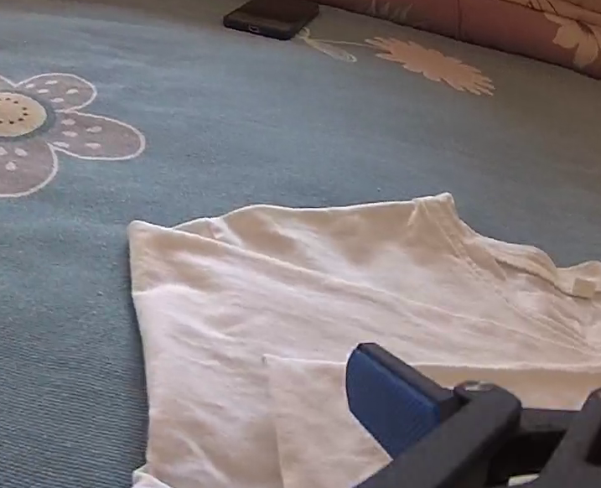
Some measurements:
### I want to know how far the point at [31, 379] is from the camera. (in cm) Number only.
20.1

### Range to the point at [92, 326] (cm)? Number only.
23.1

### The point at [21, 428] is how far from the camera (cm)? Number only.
18.4

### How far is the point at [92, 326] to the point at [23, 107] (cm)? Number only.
20.1

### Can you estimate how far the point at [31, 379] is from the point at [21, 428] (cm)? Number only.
2.2

